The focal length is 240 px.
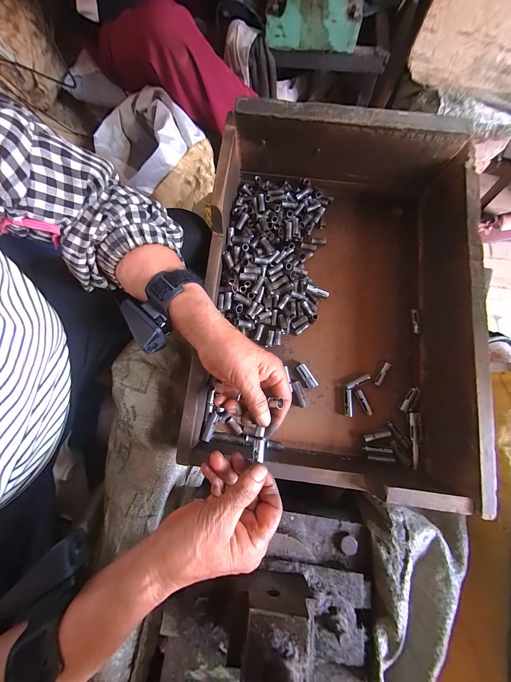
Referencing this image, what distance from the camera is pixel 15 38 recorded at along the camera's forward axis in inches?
24.50

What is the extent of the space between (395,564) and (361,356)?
237 millimetres

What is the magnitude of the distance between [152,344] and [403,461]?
0.351m

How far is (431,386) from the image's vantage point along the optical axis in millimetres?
318

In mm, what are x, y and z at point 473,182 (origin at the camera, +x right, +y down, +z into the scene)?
(280, -203, 303)

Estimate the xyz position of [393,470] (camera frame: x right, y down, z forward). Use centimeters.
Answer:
(18.1, 17.0, 31.0)

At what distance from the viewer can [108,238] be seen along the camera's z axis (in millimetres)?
261

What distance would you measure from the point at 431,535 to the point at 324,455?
0.137 metres

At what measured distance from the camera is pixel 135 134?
74.2 centimetres

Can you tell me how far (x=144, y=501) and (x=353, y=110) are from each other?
1.788 ft

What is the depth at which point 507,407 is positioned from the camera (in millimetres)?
360

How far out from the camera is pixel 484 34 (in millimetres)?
485

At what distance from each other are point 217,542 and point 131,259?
0.931ft

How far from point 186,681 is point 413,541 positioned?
10.83 inches

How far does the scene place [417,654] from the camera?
9.41 inches

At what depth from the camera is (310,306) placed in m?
0.354

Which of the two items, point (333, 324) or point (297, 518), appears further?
point (333, 324)

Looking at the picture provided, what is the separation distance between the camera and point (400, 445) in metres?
0.317

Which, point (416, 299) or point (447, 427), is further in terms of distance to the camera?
point (416, 299)

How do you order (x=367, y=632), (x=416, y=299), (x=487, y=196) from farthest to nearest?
(x=487, y=196)
(x=416, y=299)
(x=367, y=632)

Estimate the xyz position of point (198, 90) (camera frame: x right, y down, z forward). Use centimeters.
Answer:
(-13.5, -59.2, 55.7)

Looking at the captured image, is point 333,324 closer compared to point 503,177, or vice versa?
point 333,324

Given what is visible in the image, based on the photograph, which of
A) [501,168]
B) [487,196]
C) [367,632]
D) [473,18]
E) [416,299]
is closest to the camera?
[367,632]
